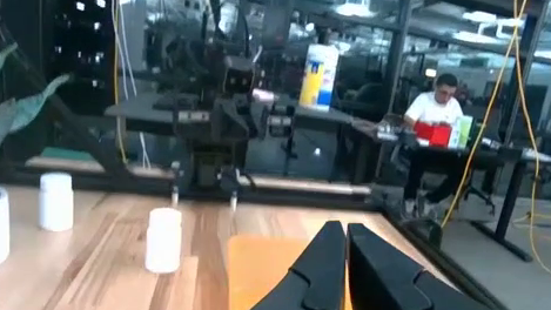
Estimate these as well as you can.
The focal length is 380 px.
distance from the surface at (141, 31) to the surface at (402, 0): 2.26 m
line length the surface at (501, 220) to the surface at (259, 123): 3.18 m
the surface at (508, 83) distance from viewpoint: 3.48 m
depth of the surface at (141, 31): 3.24 m
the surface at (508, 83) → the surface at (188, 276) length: 3.90 m
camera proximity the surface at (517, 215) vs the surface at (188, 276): the surface at (188, 276)
